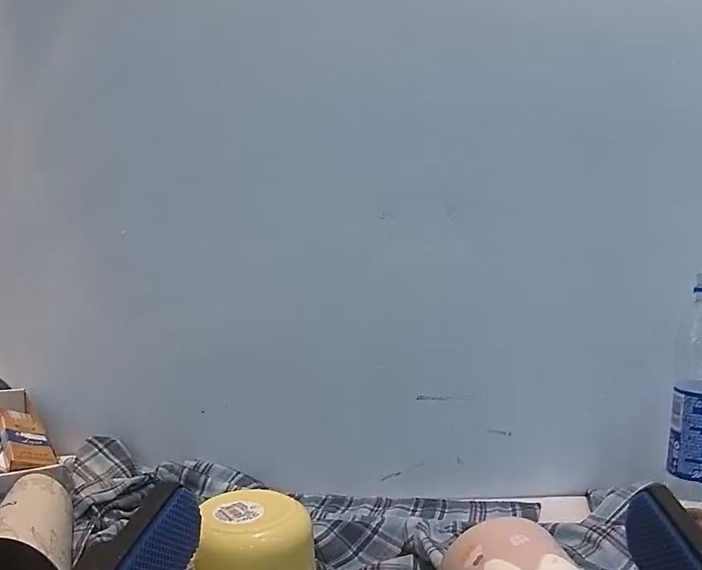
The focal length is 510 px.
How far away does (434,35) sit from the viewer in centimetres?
48.9

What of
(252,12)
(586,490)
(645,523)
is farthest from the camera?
(252,12)

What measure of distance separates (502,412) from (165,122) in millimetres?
493

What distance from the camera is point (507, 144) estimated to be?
18.82 inches

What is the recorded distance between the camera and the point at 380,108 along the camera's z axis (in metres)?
0.50

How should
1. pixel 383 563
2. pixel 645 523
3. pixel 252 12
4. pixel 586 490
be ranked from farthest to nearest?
pixel 252 12 → pixel 586 490 → pixel 383 563 → pixel 645 523

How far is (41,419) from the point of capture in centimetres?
58.3

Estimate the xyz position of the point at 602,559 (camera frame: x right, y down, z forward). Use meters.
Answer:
(0.180, 0.198, 0.294)

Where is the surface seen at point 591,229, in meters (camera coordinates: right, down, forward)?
(0.238, -0.060, 0.464)

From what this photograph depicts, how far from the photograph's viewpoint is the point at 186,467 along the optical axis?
499 millimetres

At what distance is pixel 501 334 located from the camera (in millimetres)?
482

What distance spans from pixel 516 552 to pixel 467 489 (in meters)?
0.26

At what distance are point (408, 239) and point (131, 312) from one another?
1.074 feet

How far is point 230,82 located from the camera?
20.81 inches

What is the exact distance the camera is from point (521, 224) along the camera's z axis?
0.48 m

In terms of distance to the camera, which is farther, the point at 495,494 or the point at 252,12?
the point at 252,12

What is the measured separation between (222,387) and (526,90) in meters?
0.45

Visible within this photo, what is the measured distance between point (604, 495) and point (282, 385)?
1.167 feet

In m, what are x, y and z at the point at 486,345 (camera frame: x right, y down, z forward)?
(0.134, 0.059, 0.485)

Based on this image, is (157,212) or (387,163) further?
(157,212)

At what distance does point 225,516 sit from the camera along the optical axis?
28.6 cm

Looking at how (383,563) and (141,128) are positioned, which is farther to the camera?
(141,128)

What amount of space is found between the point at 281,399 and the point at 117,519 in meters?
0.22
